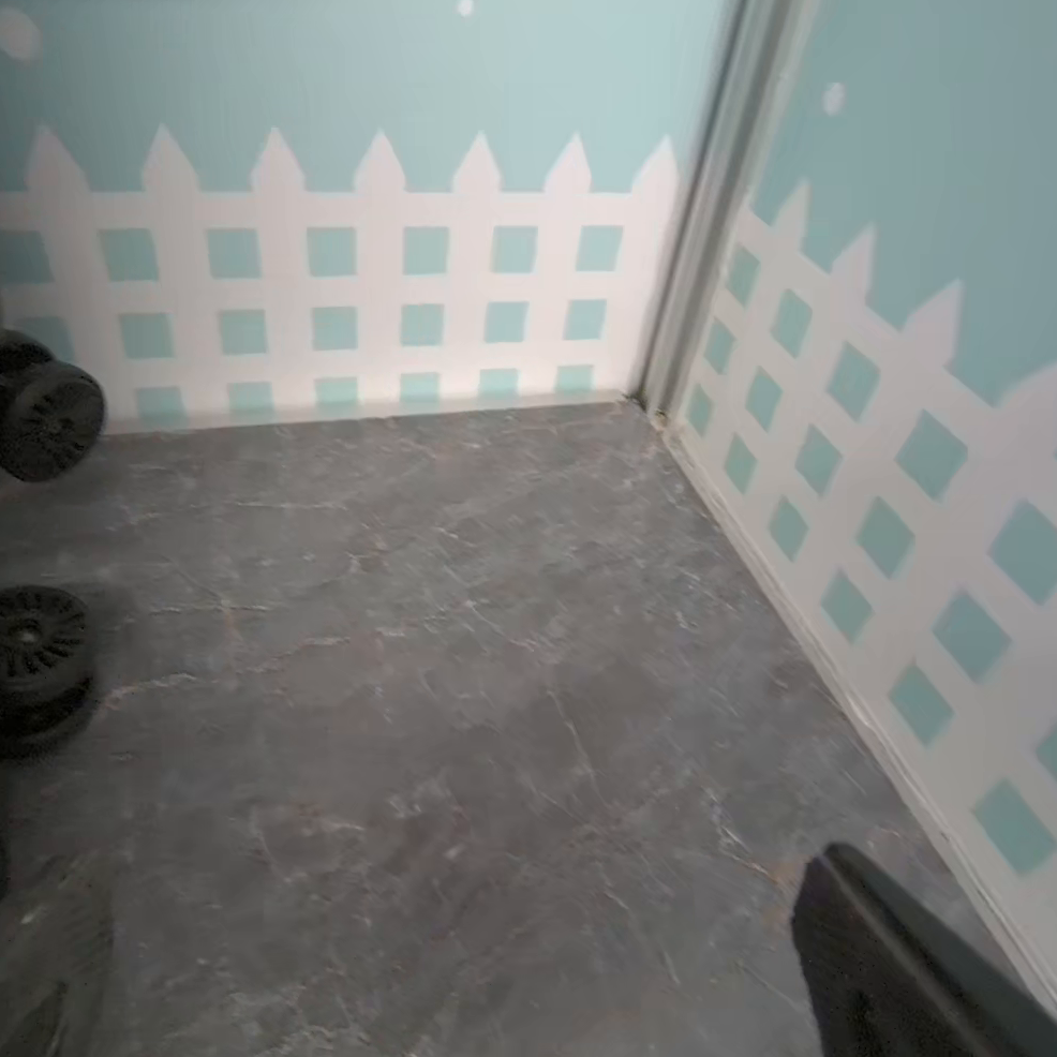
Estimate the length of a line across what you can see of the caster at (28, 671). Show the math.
Physical size: about 6.8 cm
Opposite edges: (5, 589), (51, 750)
Size in pixels = sqrt((51 - 5)^2 + (750 - 589)^2) = 167 px
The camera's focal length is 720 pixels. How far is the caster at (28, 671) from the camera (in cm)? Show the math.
Depth = focal length * physical size / size in pixels = 720 * 6.8 / 167 = 29.3 cm
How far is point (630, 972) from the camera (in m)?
0.259
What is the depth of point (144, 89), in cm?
39.4
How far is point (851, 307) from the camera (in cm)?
38.6
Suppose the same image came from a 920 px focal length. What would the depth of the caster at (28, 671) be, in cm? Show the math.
Depth = focal length * physical size / size in pixels = 920 * 6.8 / 167 = 37.5 cm
